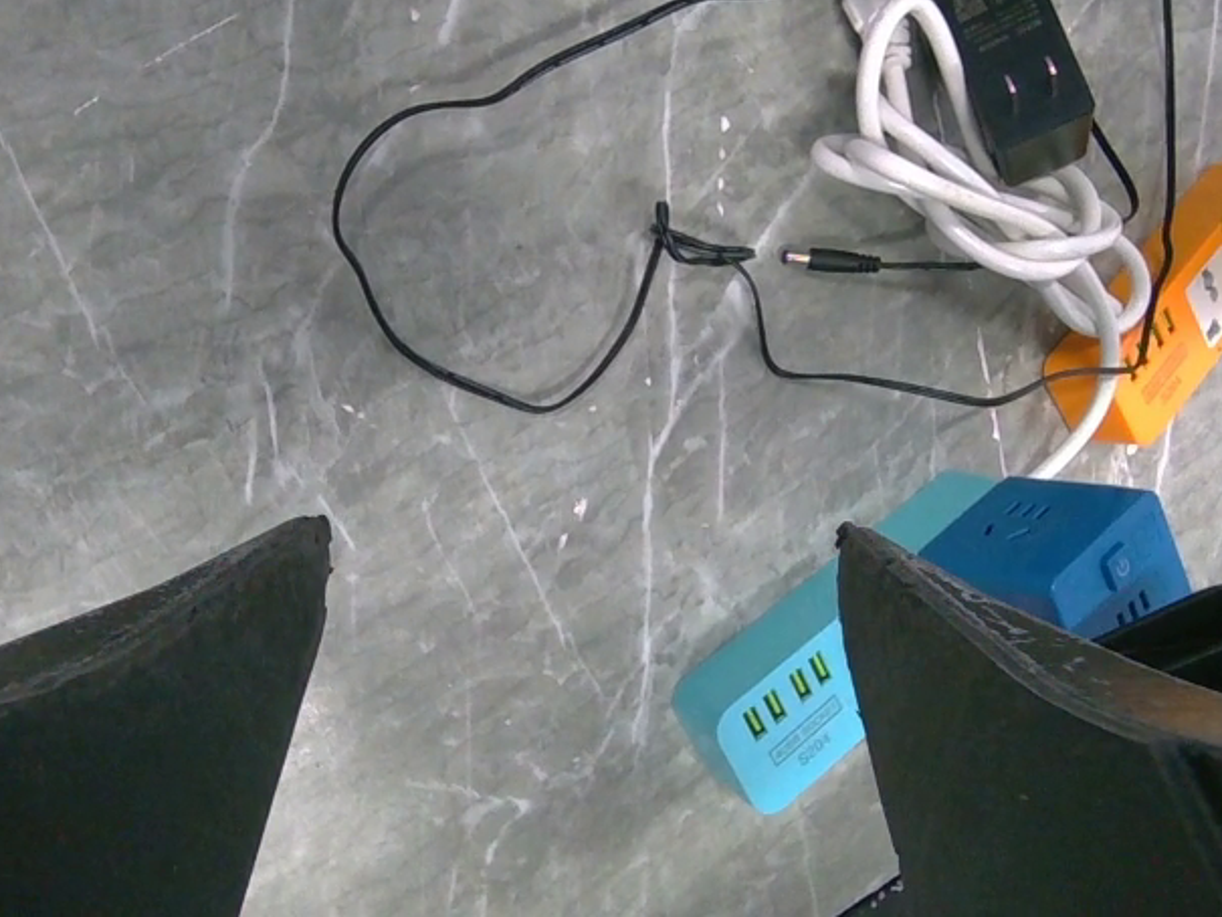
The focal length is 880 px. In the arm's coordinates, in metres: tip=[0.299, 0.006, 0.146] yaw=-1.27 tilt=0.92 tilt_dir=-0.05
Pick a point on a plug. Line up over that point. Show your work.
Plug: pixel (1031, 97)
Where the gripper would land: (417, 472)
Error right in the picture ≈ 0.195 m
Error up in the picture ≈ 0.128 m
Picture right, in the arm's axes = (cos(yaw), sin(yaw)) = (cos(-1.27), sin(-1.27)) = (0.296, -0.955)
Picture up, in the arm's axes = (-sin(yaw), cos(yaw)) = (0.955, 0.296)
Move = error right × picture right + error up × picture up = 0.195 × (0.296, -0.955) + 0.128 × (0.955, 0.296) = (0.180, -0.148) m
Target = tip + move = (0.299, 0.006) + (0.180, -0.148) = (0.479, -0.142) m
Length of the move = √(0.180² + (-0.148)²) = 0.233 m
Lined up before the move (within 0.02 m)? 0.233 ≥ 0.02, so no
